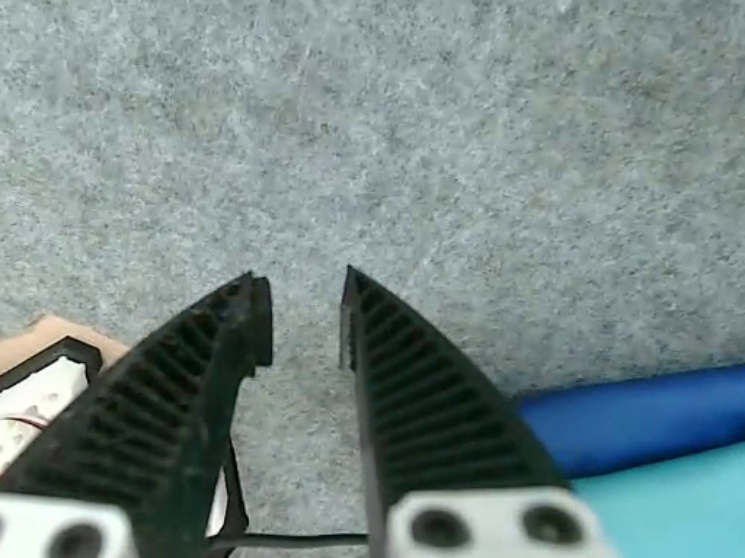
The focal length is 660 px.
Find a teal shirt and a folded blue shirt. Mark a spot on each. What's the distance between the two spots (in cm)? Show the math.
Teal shirt: at (688, 494), depth ≈ 22.9 cm
Folded blue shirt: at (646, 414), depth ≈ 23.5 cm
Offset in the image plane ≈ 2.9 cm
Depth offset = 23.5 - 22.9 = 0.6 cm
Straight-line distance = √(offset in the image plane² + depth offset²) = √(2.9² + 0.6²) = 3.0 cm
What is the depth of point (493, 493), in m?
0.08
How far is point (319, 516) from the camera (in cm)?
28.7
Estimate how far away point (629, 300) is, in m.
0.23
